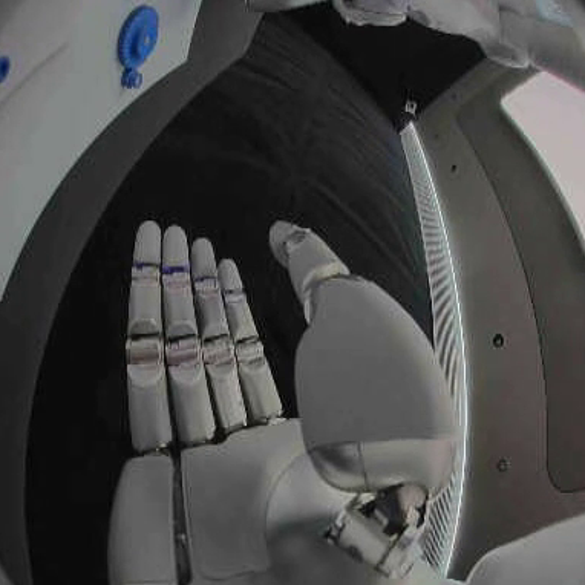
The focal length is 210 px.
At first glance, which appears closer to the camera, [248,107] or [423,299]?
[248,107]

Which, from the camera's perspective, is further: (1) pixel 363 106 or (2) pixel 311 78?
(1) pixel 363 106

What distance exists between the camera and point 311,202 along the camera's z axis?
2.911 ft

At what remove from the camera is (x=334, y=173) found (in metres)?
1.055

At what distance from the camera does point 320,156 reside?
1020 millimetres

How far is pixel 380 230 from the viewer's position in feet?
4.013

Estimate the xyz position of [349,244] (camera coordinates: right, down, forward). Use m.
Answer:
(0.286, -0.193, 0.984)

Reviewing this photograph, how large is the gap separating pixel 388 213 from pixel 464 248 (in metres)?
0.799

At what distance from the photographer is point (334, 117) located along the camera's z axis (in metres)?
1.251

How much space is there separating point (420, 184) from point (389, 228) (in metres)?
1.225

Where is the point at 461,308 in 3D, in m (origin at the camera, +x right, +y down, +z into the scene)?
(1.373, 0.092, 1.328)

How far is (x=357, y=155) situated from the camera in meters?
1.297

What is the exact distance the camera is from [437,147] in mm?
1795

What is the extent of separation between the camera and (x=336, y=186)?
3.390ft

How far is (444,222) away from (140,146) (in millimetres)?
2219

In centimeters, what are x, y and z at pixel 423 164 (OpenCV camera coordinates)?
(155.3, -122.0, 197.1)

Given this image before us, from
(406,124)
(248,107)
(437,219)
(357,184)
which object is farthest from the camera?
(406,124)

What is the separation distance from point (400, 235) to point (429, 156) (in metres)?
1.309

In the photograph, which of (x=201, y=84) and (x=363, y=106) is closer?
(x=201, y=84)

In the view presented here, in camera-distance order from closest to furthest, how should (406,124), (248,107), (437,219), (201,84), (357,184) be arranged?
(201,84) < (248,107) < (357,184) < (437,219) < (406,124)

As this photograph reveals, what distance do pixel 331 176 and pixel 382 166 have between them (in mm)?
830

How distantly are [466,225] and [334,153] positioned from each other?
1321 millimetres

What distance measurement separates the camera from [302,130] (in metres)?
0.983
